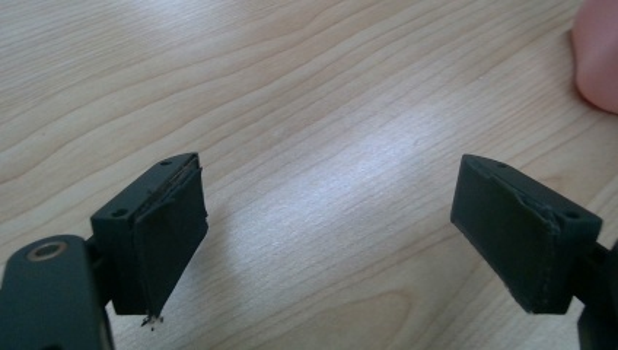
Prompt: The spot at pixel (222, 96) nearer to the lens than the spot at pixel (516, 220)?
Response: nope

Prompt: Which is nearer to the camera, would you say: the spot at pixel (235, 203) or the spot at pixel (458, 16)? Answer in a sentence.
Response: It looks like the spot at pixel (235, 203) is nearer.

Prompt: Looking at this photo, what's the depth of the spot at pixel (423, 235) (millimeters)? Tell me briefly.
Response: Approximately 113mm.

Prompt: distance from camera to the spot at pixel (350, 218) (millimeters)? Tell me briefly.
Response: Around 115mm.

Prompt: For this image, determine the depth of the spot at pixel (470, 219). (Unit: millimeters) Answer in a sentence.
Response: I'd estimate 91mm.

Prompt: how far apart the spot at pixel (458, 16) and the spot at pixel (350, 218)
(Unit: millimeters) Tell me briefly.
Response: Straight line: 128mm.

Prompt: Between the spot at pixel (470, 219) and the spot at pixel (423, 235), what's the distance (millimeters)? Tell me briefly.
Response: About 25mm.

